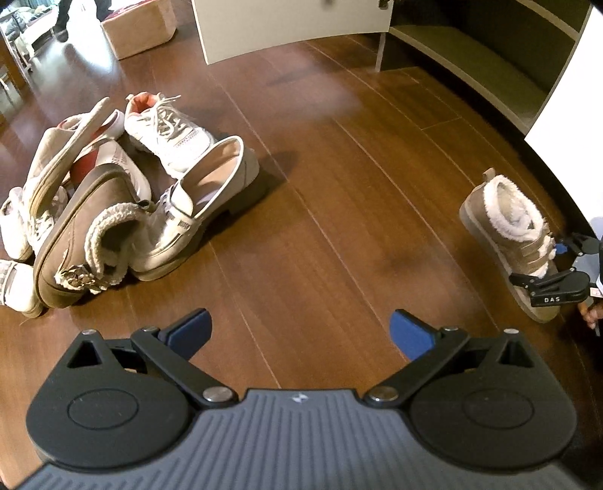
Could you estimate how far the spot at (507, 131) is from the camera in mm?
512
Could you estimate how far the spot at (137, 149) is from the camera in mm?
469
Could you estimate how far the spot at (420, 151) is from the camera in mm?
462
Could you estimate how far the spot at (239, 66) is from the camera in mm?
591
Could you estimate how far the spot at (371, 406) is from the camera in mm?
57
